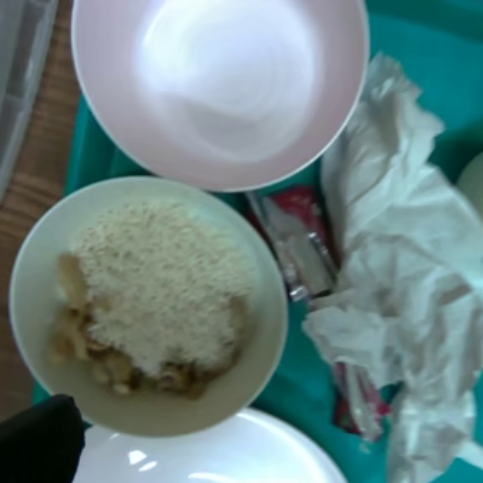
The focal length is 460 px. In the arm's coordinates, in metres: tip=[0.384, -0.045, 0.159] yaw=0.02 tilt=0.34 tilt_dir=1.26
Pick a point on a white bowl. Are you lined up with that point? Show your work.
White bowl: at (148, 413)
Spot straight below the gripper: (273, 299)
Error right in the image ≈ -0.058 m
Error up in the image ≈ -0.059 m
Image right, in the arm's axes = (cos(yaw), sin(yaw)) = (cos(0.02), sin(0.02)) = (1.000, 0.020)
Image up, in the arm's axes = (-sin(yaw), cos(yaw)) = (-0.020, 1.000)
Move = error right × image right + error up × image up = -0.058 × (1.000, 0.020) + (-0.059) × (-0.020, 1.000) = (-0.057, -0.060) m
Goal = tip + move = (0.384, -0.045) + (-0.057, -0.060) = (0.327, -0.105) m
Distance to move = √((-0.057)² + (-0.060)²) = 0.083 m
Lined up (within 0.02 m)? 0.083 ≥ 0.02, so no
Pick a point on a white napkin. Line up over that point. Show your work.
White napkin: at (402, 322)
Spot straight below the gripper: (273, 299)
Error right in the image ≈ 0.050 m
Error up in the image ≈ -0.004 m
Image right, in the arm's axes = (cos(yaw), sin(yaw)) = (cos(0.02), sin(0.02)) = (1.000, 0.020)
Image up, in the arm's axes = (-sin(yaw), cos(yaw)) = (-0.020, 1.000)
Move = error right × image right + error up × image up = 0.050 × (1.000, 0.020) + (-0.004) × (-0.020, 1.000) = (0.050, -0.003) m
Goal = tip + move = (0.384, -0.045) + (0.050, -0.003) = (0.434, -0.048) m
Distance to move = √(0.050² + (-0.003)²) = 0.050 m
Lined up before the move (within 0.02 m)? 0.050 ≥ 0.02, so no
